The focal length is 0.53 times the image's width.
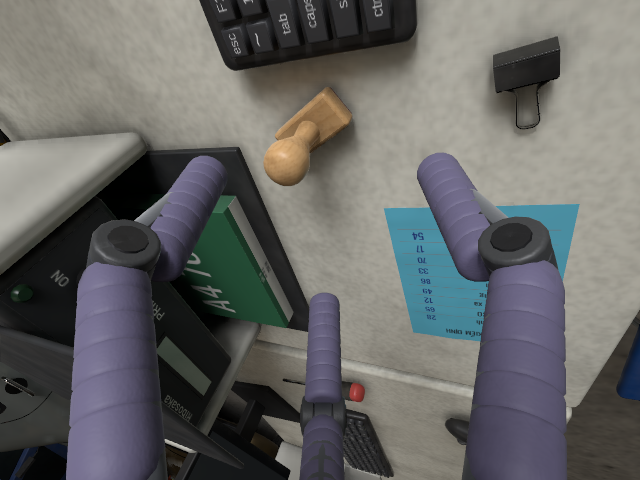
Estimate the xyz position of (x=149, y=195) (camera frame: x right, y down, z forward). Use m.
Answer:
(-0.203, -0.053, 0.416)

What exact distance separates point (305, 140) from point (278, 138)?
0.04m

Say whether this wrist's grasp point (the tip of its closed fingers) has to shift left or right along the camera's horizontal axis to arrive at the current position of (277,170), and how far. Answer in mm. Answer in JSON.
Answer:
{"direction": "left", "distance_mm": 29}

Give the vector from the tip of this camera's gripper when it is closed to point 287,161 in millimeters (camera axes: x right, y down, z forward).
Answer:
(-22, -49, 99)

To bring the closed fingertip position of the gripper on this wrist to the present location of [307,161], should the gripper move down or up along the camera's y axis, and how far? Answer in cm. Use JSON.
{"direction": "up", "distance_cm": 5.2}

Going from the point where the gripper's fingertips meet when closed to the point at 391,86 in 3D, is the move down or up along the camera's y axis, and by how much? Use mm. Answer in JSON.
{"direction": "up", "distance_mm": 105}

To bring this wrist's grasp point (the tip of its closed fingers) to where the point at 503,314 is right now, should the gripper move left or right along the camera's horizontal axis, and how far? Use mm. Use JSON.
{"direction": "right", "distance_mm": 33}

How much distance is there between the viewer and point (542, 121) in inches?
8.95

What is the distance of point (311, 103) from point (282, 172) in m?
0.06

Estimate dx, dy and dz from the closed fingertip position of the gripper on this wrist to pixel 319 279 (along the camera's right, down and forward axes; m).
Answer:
(-0.002, 0.052, 0.313)

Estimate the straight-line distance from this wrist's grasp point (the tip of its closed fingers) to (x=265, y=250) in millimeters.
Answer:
301

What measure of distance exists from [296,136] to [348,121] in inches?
1.60

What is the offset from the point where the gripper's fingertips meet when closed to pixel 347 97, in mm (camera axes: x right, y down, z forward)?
(20, -104, 130)

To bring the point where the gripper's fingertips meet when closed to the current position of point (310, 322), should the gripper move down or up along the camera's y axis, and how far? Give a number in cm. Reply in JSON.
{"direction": "down", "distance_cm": 3.7}

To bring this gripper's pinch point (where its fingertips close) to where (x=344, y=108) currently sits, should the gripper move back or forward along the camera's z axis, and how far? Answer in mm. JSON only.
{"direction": "forward", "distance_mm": 128}

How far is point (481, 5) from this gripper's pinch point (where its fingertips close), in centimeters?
17.0

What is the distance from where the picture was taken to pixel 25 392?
5.818 feet

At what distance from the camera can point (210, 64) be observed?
27.9 centimetres

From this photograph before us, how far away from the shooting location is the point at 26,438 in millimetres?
1897

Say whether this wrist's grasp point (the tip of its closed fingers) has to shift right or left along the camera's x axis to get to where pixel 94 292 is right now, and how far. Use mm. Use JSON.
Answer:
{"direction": "left", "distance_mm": 45}
